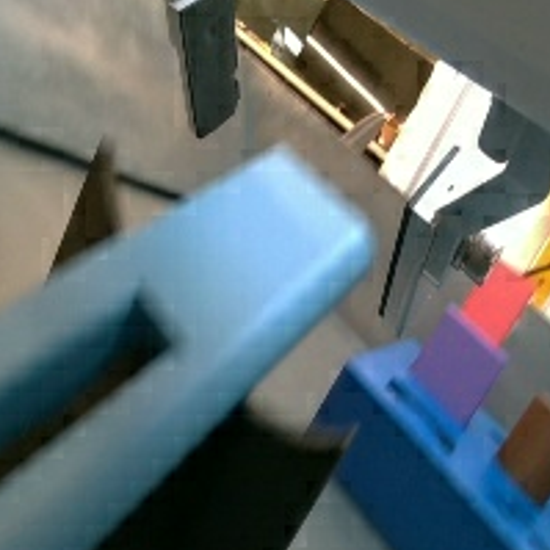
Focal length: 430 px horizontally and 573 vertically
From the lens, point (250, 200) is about 15 cm away.
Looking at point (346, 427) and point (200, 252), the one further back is point (346, 427).
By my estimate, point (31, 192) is 28 cm from the camera.
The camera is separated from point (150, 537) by 14 cm.
